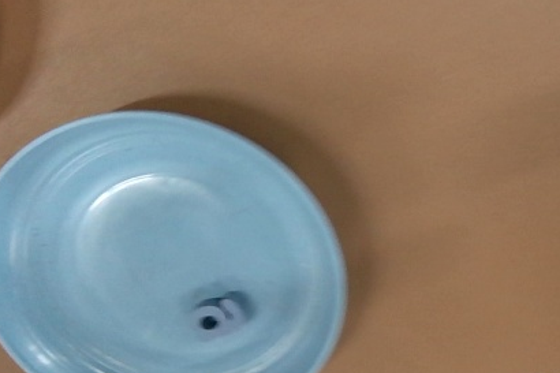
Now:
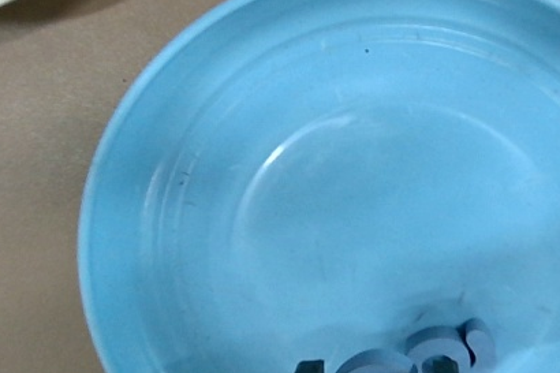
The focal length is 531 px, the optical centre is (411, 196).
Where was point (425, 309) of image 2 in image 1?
[201, 290]
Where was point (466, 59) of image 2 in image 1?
[185, 149]
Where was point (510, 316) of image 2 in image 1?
[252, 288]
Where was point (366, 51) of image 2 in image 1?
[127, 150]
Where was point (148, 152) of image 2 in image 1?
[8, 222]
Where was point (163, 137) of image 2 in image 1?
[16, 212]
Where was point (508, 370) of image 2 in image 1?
[260, 320]
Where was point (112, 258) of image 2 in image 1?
out of view
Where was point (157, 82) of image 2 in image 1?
[2, 187]
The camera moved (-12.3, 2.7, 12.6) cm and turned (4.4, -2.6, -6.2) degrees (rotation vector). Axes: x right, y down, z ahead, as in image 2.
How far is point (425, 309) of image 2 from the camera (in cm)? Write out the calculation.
In image 1: (201, 290)
Lens distortion: small
With the camera's turn undone = (201, 290) rotated by (-4.4, 2.6, 6.2) degrees = (214, 309)
Parallax in x = 214 − 425 = -211 px
Pixels from centre = 214 − 411 = -197 px
Depth = (focal length × move right − pixels from centre × move ahead) ÷ parallax = (531 × (-12.3) − (-197) × 12.6) ÷ (-211) = (-6531.3 − (-2482.2)) ÷ (-211) = -4049.1 ÷ (-211) = 19.2 cm
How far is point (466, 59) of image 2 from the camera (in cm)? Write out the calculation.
In image 1: (185, 149)
Lens distortion: small
With the camera's turn undone = (185, 149) rotated by (-4.4, 2.6, 6.2) degrees = (218, 168)
Parallax in x = 218 − 466 = -248 px
Pixels from centre = 218 − 411 = -193 px
Depth = (focal length × move right − pixels from centre × move ahead) ÷ parallax = (531 × (-12.3) − (-193) × 12.6) ÷ (-248) = (-6531.3 − (-2431.8)) ÷ (-248) = -4099.5 ÷ (-248) = 16.5 cm
